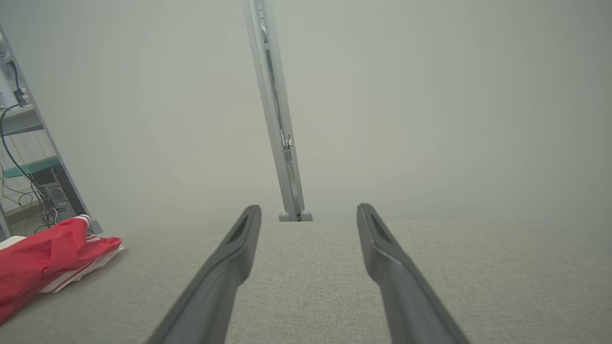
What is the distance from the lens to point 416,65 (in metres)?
0.568

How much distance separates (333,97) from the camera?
25.39 inches

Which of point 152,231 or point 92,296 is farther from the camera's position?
point 152,231

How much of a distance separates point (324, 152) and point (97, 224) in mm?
1095

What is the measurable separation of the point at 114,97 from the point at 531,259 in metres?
1.149

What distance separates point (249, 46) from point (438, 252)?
667 mm

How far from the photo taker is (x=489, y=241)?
1.134ft

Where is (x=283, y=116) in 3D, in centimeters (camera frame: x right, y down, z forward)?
(-6.7, -22.1, 69.8)

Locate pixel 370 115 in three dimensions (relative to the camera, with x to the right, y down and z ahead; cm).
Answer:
(17.4, -20.6, 63.7)

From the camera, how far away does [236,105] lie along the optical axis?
2.318ft

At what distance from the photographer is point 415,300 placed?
6.3cm

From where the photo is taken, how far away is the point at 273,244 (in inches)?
16.10

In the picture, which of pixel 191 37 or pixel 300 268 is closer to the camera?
pixel 300 268

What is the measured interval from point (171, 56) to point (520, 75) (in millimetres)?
917

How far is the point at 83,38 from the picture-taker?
731 mm

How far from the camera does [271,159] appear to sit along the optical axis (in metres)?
0.750

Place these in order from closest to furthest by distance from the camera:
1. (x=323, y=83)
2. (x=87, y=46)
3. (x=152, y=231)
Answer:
1. (x=152, y=231)
2. (x=323, y=83)
3. (x=87, y=46)

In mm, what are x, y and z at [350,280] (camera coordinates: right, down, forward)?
(56, 113, 300)

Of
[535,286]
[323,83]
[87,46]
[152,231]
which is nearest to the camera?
[535,286]

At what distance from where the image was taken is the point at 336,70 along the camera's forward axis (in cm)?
61.7

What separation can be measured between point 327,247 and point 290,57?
1.716 ft

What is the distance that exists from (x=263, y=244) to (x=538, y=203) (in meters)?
0.719

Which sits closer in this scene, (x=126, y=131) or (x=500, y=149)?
(x=500, y=149)
